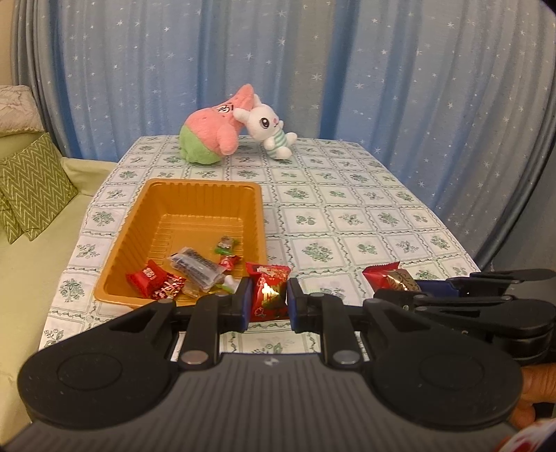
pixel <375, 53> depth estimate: 0.73 metres
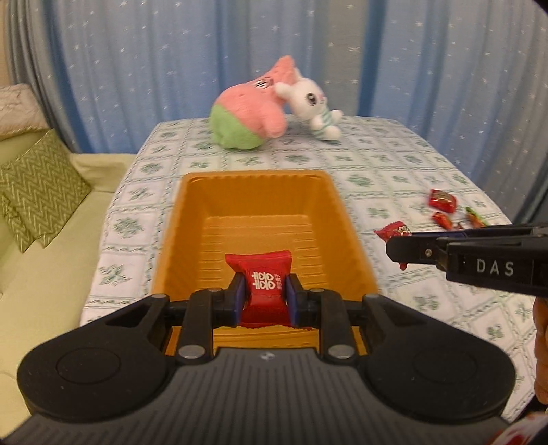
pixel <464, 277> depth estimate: 0.10 metres
